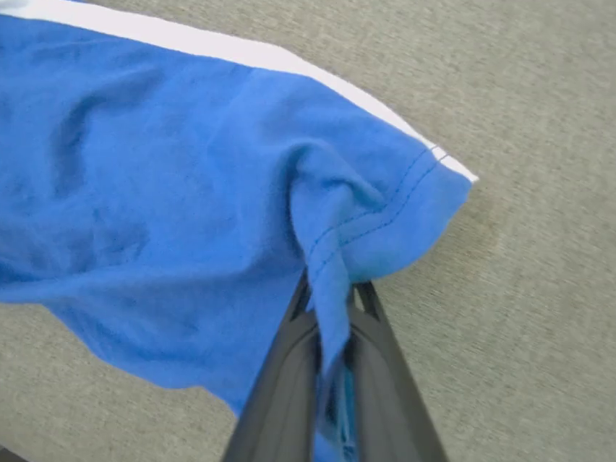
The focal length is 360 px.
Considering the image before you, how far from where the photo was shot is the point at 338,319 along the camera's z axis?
2.99 inches

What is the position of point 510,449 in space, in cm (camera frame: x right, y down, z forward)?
(9.7, 10.5, 16.5)

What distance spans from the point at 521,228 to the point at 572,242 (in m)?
0.027

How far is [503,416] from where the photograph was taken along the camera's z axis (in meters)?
0.165

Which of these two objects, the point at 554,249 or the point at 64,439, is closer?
the point at 554,249

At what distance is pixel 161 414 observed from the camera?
0.179 m

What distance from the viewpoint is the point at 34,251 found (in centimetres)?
16.1

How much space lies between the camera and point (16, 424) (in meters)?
0.190

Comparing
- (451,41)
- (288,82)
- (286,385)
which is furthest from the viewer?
(451,41)

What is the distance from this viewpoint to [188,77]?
6.45 inches

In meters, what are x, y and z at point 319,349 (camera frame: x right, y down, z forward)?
(0.003, 0.025, 0.075)

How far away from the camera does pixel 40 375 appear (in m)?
0.186

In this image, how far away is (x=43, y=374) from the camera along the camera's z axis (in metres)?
0.186

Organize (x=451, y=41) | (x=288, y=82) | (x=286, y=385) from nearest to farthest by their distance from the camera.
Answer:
(x=286, y=385), (x=288, y=82), (x=451, y=41)

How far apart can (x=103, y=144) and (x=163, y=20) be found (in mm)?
66

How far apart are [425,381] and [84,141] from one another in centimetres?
19.1

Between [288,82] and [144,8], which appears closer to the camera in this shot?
[288,82]

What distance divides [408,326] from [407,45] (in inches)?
5.39

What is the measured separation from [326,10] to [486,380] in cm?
19.7

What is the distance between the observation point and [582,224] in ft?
0.534

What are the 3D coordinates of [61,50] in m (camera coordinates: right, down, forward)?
(-0.114, -0.084, 0.167)

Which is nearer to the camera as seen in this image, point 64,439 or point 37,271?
point 37,271

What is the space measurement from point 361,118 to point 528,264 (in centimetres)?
10.7
